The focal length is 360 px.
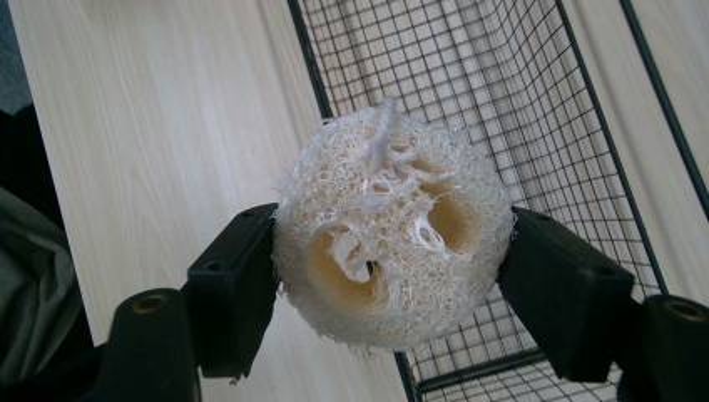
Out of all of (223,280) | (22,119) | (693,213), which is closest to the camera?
(223,280)

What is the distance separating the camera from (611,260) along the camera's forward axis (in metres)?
0.069

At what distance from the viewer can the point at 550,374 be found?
26.2cm

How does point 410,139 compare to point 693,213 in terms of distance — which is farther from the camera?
point 693,213

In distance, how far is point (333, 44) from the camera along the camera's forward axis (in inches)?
11.46

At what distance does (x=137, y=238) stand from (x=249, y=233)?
0.265 meters

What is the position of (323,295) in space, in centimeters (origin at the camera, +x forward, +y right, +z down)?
(8.1, -0.7, 2.1)

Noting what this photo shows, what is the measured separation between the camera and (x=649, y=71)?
263 mm

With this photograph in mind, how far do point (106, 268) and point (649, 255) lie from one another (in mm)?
375

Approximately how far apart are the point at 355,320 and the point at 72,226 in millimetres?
320

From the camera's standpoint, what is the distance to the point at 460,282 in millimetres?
77

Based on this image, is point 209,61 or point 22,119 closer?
point 209,61

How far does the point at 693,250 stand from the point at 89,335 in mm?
574

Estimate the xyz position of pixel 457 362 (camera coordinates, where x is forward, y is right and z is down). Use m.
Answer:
(0.269, 0.077, 0.120)

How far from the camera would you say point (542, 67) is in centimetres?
27.5

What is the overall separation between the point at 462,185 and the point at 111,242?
31.5 centimetres

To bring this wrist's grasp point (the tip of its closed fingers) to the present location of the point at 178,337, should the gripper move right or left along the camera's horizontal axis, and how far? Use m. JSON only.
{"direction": "left", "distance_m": 0.036}

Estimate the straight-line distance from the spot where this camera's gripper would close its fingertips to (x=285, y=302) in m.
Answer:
0.196

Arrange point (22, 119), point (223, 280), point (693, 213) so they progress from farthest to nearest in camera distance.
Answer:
point (22, 119), point (693, 213), point (223, 280)

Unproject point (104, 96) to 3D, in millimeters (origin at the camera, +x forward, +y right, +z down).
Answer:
(306, -211, -88)

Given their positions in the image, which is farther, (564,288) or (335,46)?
(335,46)

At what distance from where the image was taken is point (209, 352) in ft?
0.229

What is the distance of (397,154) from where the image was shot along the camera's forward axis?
0.076 metres

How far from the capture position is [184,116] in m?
0.299

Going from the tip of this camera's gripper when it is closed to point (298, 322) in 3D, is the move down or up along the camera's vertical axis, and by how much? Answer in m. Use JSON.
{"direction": "down", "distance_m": 0.088}

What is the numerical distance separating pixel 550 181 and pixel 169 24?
333 millimetres

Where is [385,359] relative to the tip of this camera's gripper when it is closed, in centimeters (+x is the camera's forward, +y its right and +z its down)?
(16.2, 1.5, 11.3)
